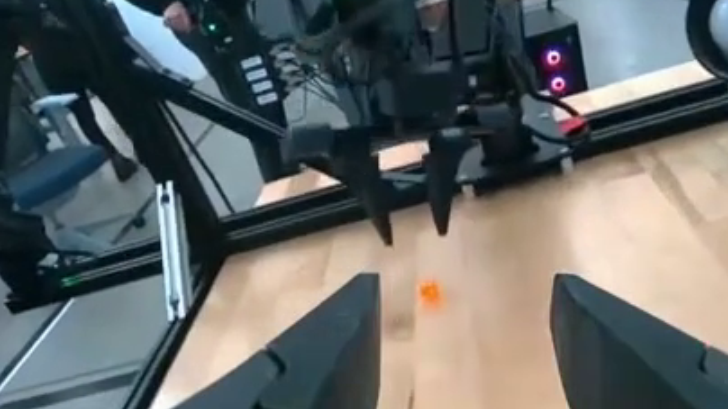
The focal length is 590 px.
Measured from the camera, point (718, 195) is 468 mm away.
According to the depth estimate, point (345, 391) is 75 mm from the camera.
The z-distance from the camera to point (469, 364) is 410 mm.
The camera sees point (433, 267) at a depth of 531 mm.
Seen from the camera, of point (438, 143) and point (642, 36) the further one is point (642, 36).
